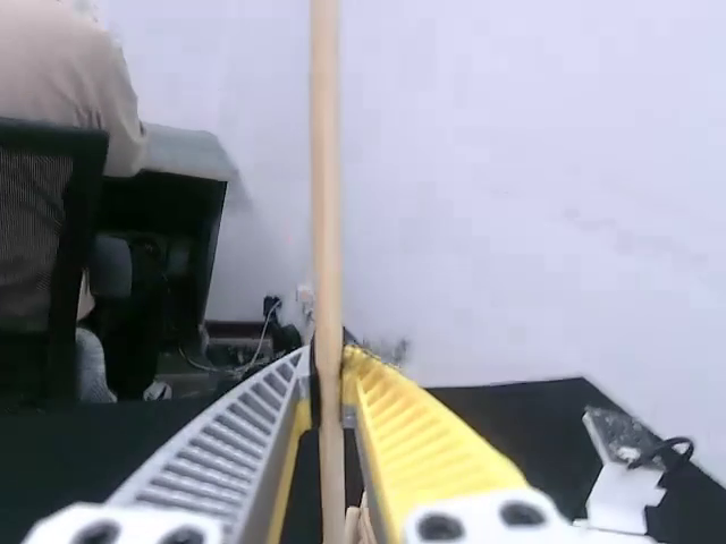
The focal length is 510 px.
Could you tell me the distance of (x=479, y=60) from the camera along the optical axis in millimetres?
881

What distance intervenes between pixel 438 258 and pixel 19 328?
680 millimetres

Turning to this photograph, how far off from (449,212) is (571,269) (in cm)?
26.4

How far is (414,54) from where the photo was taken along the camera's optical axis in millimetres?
1021

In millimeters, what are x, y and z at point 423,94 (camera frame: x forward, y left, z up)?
(1001, -141, 330)

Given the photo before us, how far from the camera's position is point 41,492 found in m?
0.391

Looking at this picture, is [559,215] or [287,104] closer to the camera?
[559,215]

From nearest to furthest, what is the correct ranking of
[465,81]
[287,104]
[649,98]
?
[649,98], [465,81], [287,104]

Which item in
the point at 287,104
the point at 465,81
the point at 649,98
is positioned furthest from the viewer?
the point at 287,104

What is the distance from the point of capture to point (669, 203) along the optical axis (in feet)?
2.061

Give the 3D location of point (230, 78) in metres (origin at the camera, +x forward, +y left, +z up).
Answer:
(1.361, 0.315, 0.490)

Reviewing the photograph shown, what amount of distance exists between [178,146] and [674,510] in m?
1.268

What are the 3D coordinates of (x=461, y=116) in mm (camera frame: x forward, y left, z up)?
(918, -196, 265)

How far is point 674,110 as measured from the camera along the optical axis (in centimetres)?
62.2

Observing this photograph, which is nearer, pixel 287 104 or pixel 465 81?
pixel 465 81

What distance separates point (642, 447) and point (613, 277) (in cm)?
45.9

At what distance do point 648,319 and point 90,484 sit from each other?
0.641 metres

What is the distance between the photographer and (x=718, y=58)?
581 millimetres

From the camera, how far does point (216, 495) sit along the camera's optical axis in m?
0.081

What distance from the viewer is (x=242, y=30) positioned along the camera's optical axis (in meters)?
1.316

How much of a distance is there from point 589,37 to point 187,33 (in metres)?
0.983

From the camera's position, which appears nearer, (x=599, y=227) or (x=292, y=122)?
(x=599, y=227)

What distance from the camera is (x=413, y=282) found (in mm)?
1040
